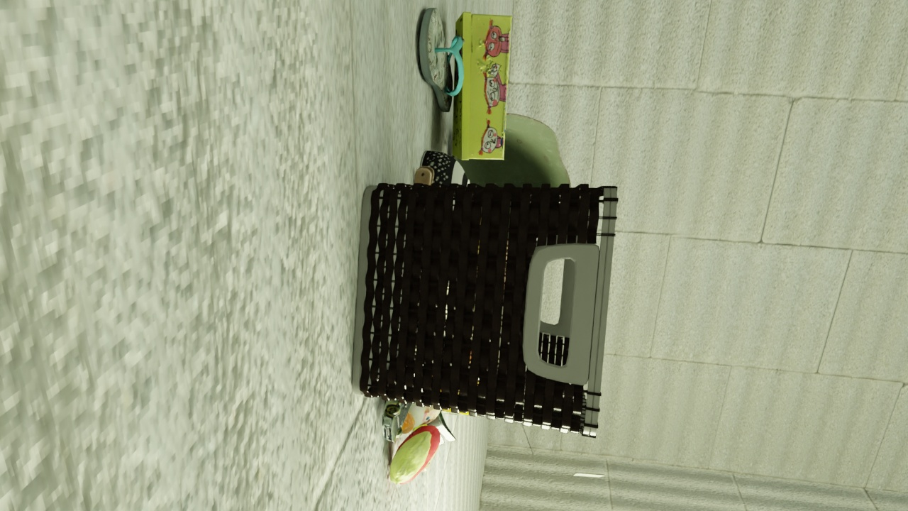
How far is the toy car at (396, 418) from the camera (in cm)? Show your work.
Edge pixels: (402, 398), (387, 441)
Actual size across the view ≈ 5.6 cm
Size in the image = √((402 - 387)² + (441 - 398)²) = 46 px
Focal length ≈ 650 px
Distance = focal length × actual size / size in the image = 650 × 5.6 / 46 = 79.1 cm
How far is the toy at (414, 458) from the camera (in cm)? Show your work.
Edge pixels: (436, 426), (392, 482)
Actual size across the view ≈ 9.7 cm
Size in the image = √((436 - 392)² + (482 - 426)²) = 71 px
Distance = focal length × actual size / size in the image = 650 × 9.7 / 71 = 88.8 cm
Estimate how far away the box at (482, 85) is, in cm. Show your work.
Edge pixels: (483, 14), (479, 160)
Actual size across the view ≈ 23.2 cm
Size in the image = √((483 - 479)² + (160 - 14)²) = 146 px
Distance = focal length × actual size / size in the image = 650 × 23.2 / 146 = 103.3 cm
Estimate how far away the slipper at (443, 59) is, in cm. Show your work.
Edge pixels: (438, 11), (438, 105)
Actual size across the view ≈ 13.9 cm
Size in the image = 105 - 11 = 94 px
Distance = focal length × actual size / size in the image = 650 × 13.9 / 94 = 96.1 cm
